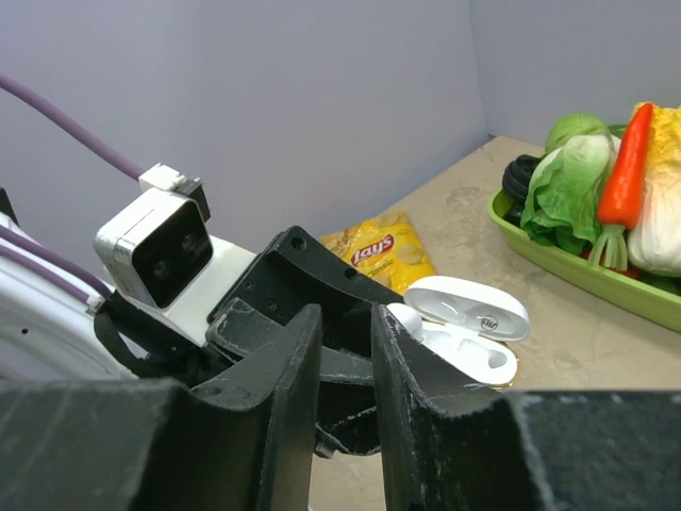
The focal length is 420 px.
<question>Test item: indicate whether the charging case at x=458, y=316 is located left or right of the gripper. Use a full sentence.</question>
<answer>To center on the charging case at x=458, y=316, the arm must translate right.</answer>
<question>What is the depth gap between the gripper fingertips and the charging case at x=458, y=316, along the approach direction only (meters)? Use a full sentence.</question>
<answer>Along the gripper's pointing direction, the charging case at x=458, y=316 lies ahead of the fingertips by 0.014 meters.</answer>
